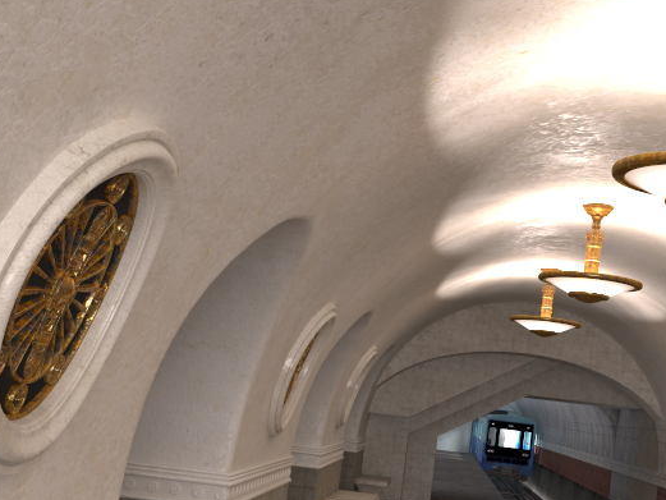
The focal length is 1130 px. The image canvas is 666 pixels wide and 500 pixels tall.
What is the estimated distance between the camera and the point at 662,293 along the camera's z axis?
14.3 m

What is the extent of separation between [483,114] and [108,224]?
3660 millimetres

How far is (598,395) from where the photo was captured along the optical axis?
22403mm

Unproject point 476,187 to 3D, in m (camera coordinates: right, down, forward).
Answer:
(1.18, -0.51, 9.31)

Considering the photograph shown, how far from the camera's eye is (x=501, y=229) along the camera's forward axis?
12.1 metres

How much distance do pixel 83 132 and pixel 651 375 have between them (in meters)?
17.4

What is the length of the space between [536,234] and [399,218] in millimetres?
4257

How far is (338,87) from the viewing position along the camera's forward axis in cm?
510

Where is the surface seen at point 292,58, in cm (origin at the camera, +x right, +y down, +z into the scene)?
(-15, -72, 439)

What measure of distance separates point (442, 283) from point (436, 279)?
0.81 m

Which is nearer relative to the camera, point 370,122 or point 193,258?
point 193,258

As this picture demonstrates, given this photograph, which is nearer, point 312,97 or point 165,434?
point 312,97

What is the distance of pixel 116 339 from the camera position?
4.27 m

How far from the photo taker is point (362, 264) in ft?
31.3

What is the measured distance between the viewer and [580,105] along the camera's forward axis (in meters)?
7.43

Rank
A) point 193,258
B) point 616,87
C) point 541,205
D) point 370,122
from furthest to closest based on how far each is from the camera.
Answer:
point 541,205 > point 616,87 > point 370,122 > point 193,258

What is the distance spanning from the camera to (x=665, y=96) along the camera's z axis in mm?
7234

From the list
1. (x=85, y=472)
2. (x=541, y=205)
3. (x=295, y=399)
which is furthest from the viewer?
(x=541, y=205)

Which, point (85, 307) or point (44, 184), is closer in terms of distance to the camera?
point (44, 184)

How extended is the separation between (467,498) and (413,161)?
62.5ft

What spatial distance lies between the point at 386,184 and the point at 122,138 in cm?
417

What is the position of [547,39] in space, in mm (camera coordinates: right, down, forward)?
(1118, -1093, 5930)

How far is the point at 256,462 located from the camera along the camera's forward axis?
9.08m
